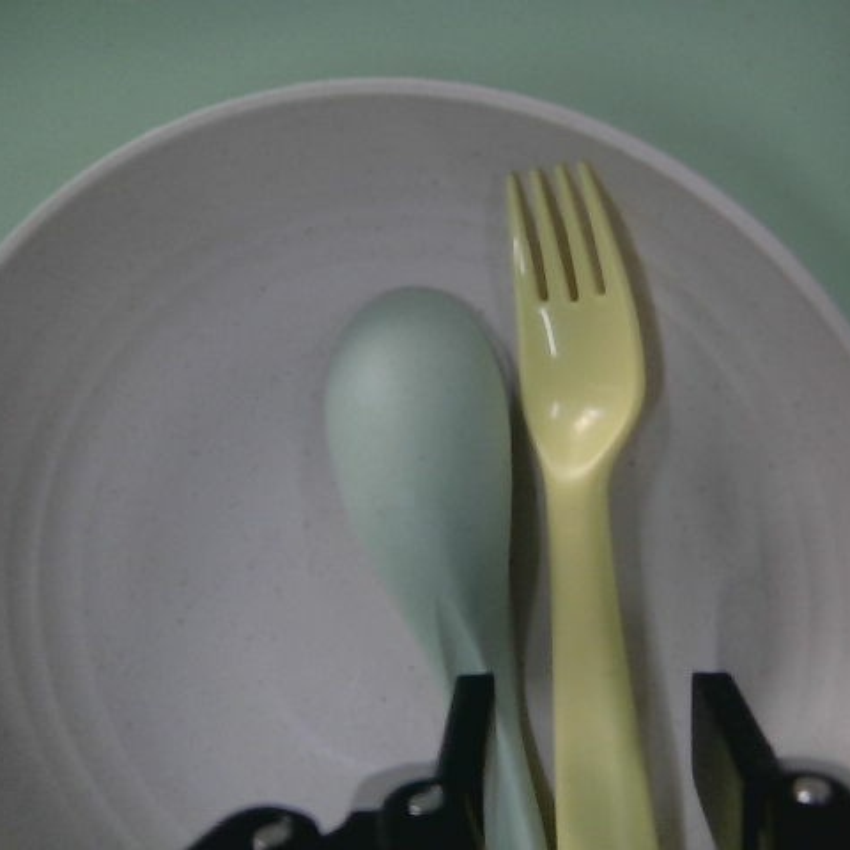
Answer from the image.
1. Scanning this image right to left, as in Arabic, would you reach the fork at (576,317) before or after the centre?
before
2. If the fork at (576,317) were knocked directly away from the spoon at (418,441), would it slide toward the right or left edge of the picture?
right
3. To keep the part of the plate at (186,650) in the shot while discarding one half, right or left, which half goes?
right
